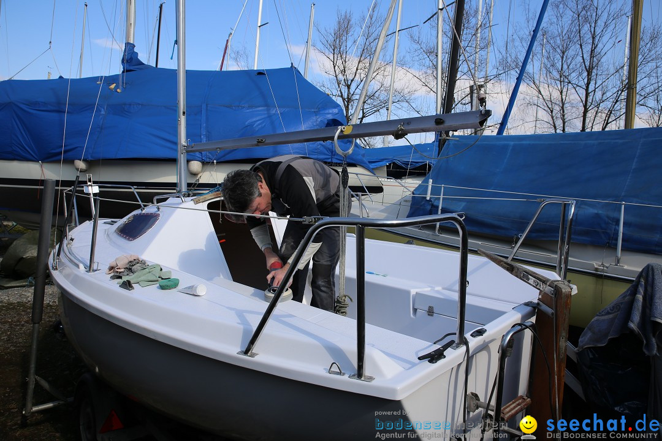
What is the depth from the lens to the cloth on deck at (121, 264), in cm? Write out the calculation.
Opposite edges: (106, 273), (136, 255)
Actual size across the line of sight: about 20.6 cm
Size in the image = sqrt((136 - 106)^2 + (273 - 255)^2) = 35 px
Focal length: about 420 px
Depth = focal length * actual size / size in the image = 420 * 20.6 / 35 = 247.2 cm
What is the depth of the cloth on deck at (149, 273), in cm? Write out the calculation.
Opposite edges: (121, 281), (170, 270)
Actual size across the line of sight: about 27.3 cm
Size in the image = sqrt((170 - 121)^2 + (281 - 270)^2) = 50 px
Depth = focal length * actual size / size in the image = 420 * 27.3 / 50 = 229.3 cm
